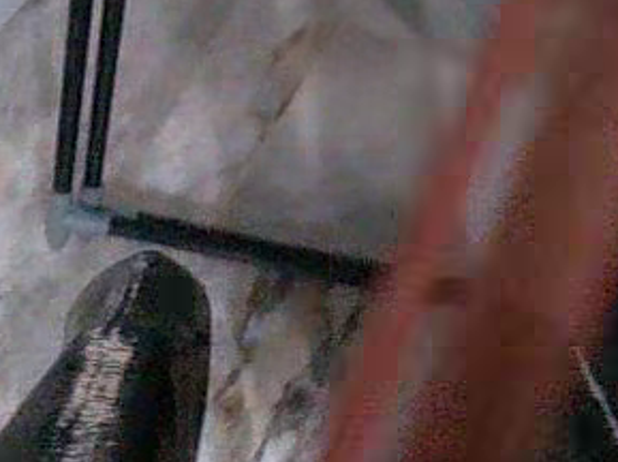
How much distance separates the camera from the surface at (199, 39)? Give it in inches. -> ~36.2 in
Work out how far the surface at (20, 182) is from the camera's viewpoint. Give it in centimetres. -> ~81.4 cm
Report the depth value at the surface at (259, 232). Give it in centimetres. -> ~84.3 cm
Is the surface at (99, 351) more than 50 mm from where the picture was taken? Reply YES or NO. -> YES
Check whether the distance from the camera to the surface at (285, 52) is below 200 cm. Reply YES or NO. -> YES
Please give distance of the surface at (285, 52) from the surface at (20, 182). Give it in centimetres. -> ~31.3 cm
